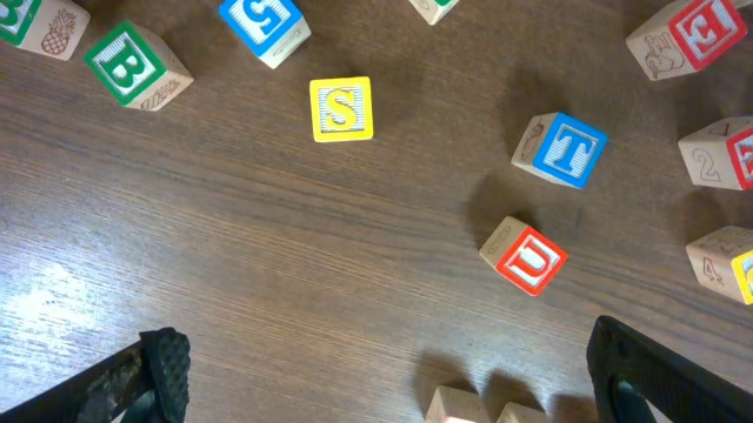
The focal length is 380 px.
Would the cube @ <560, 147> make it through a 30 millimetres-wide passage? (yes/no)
No.
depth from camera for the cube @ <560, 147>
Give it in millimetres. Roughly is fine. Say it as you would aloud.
One hundred ninety-five millimetres.
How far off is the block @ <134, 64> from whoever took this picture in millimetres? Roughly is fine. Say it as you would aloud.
One hundred eighty-five millimetres.
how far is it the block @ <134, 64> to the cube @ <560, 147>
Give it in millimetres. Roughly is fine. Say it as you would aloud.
Two hundred seventeen millimetres.
